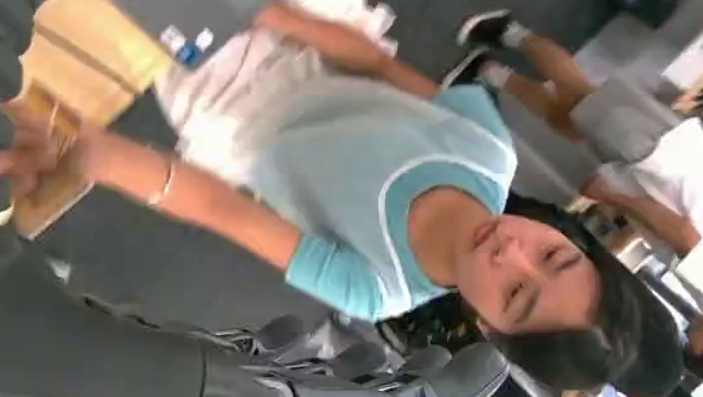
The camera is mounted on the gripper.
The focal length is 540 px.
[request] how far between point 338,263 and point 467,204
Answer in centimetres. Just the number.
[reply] 20.3
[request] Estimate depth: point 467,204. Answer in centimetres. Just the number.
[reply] 76.2
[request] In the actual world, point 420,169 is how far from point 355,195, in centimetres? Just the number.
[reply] 10.3
